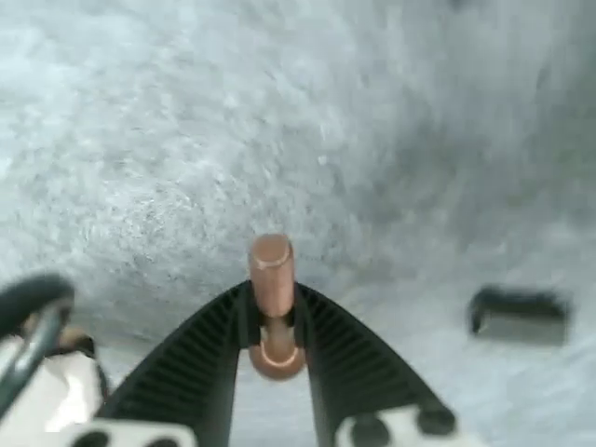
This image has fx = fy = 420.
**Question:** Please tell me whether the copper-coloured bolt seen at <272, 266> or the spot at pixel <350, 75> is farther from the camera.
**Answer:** spot at pixel <350, 75>

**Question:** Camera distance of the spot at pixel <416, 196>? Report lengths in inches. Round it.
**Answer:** 6

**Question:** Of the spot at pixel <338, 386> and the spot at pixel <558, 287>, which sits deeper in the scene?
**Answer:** spot at pixel <558, 287>

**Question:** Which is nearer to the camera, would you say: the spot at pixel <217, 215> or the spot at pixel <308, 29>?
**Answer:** spot at pixel <308, 29>

